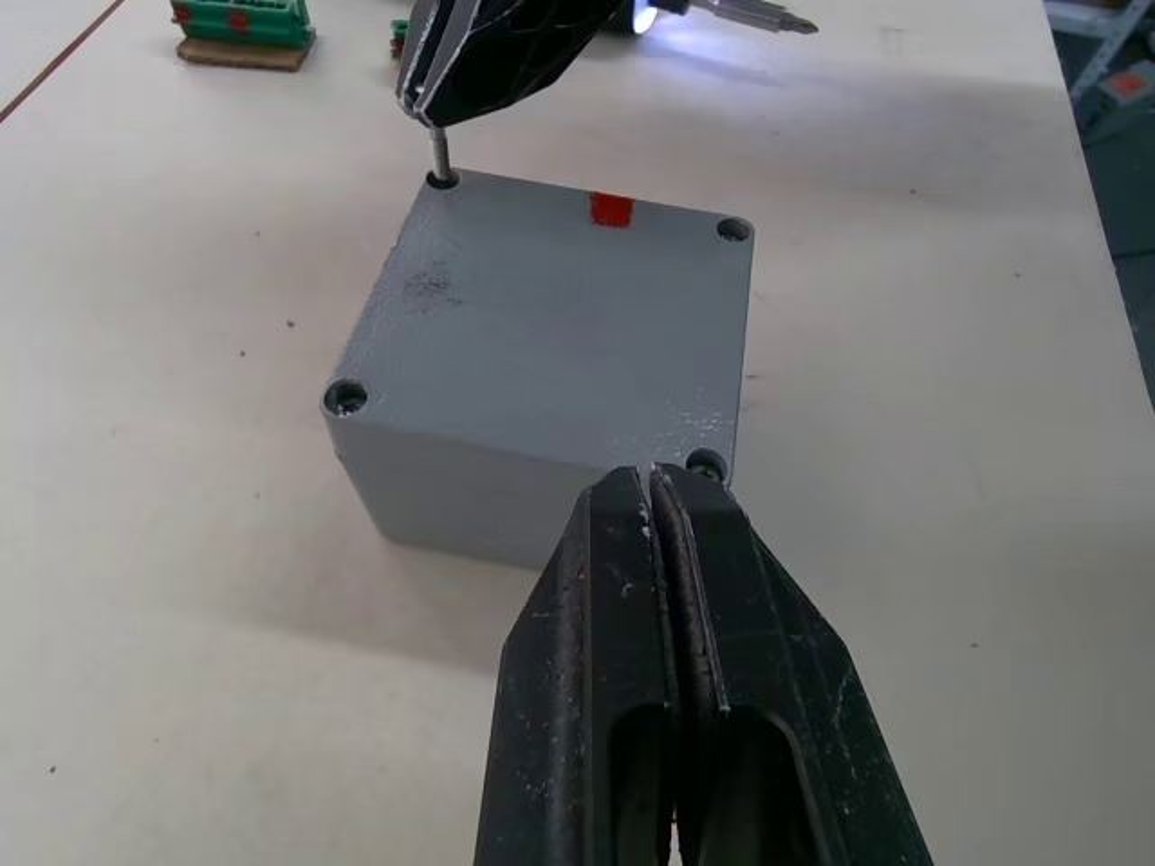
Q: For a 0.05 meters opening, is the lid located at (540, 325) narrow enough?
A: no
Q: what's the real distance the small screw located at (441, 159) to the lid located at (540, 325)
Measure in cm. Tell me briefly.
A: Straight-line distance, the small screw located at (441, 159) to the lid located at (540, 325): 5 centimeters.
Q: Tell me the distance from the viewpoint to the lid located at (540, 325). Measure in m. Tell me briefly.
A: The lid located at (540, 325) has a depth from the camera of 0.14 meters.
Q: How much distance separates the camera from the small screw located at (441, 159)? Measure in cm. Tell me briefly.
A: The depth of the small screw located at (441, 159) is 16 centimeters.
